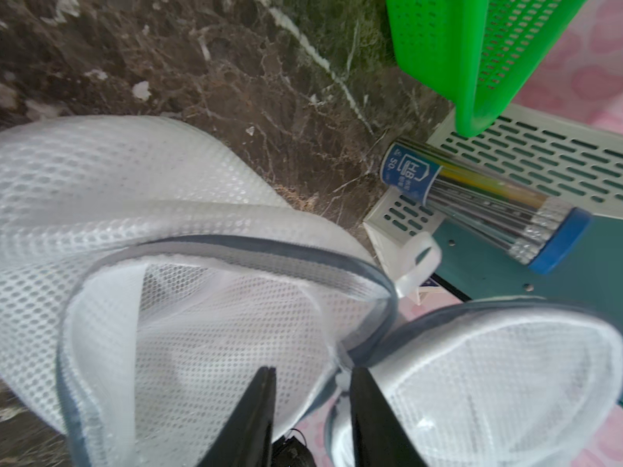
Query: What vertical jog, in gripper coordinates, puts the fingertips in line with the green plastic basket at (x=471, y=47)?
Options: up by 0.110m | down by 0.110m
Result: up by 0.110m
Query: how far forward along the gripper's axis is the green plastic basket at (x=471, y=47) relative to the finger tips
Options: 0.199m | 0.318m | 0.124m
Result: 0.124m
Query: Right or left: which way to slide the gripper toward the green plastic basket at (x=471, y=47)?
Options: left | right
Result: right
